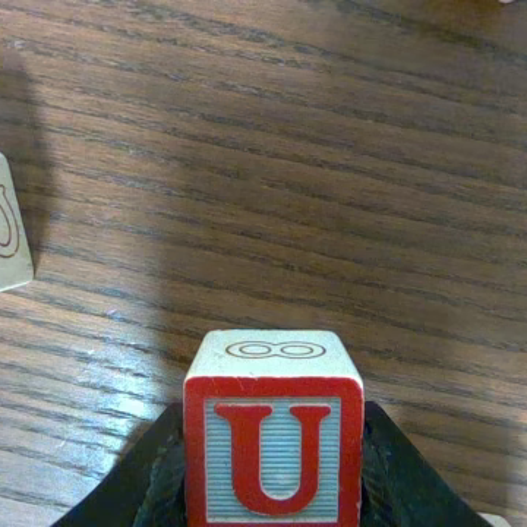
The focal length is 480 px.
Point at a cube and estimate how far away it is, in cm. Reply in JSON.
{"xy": [275, 393], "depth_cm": 7.9}
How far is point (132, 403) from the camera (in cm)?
11.2
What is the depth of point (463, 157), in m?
0.106
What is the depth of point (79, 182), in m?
0.107
